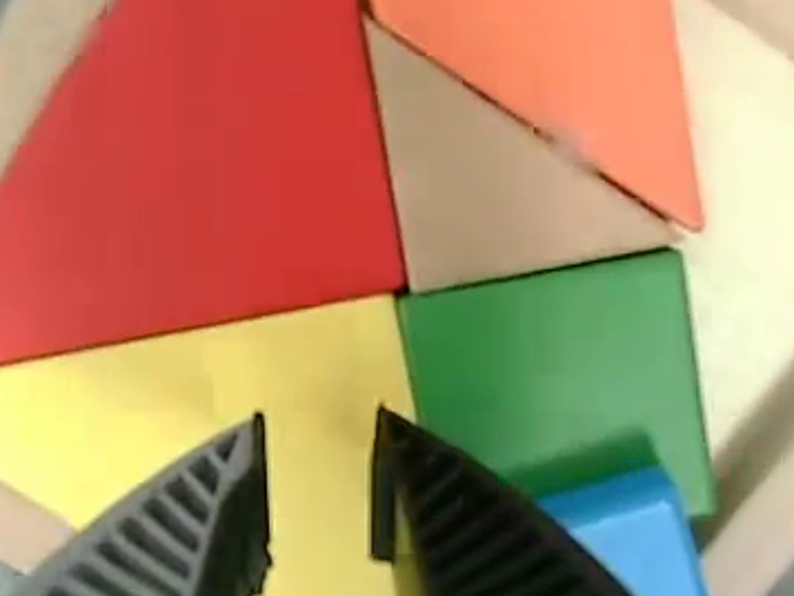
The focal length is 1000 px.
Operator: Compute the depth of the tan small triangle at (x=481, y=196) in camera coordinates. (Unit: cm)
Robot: 12.2
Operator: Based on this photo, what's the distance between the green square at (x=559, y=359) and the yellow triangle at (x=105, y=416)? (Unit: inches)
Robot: 2.3
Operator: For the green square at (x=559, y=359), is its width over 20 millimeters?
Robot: Yes.
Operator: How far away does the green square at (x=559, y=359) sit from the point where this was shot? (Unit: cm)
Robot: 12.5
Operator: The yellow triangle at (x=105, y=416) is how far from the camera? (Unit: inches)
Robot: 5.1
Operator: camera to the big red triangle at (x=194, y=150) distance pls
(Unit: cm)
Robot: 12.2
